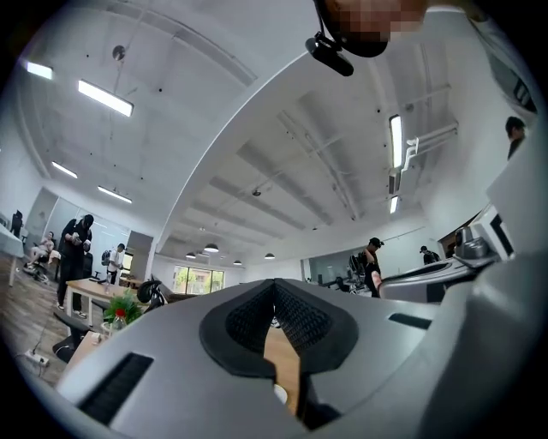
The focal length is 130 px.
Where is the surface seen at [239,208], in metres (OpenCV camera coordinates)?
(-1.344, -0.344, 4.908)

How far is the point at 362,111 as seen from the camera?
1638 mm

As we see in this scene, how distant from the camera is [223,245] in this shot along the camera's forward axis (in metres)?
7.422

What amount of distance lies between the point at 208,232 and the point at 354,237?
6931mm

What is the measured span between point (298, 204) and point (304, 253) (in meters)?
2.880

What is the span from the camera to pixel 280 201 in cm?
459.8

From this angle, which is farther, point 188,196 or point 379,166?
point 379,166

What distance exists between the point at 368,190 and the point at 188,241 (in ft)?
29.569

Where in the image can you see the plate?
(279,394)

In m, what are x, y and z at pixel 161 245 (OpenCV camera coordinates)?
(-4.363, 1.088, 4.031)

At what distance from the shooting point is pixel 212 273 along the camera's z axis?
7360mm

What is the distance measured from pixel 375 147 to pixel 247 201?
3.912 meters

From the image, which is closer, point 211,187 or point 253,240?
point 211,187

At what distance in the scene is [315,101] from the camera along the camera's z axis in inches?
64.10

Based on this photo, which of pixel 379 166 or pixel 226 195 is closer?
pixel 379 166

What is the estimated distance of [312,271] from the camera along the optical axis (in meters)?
6.123

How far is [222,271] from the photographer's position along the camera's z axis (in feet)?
24.966

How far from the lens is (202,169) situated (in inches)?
47.40
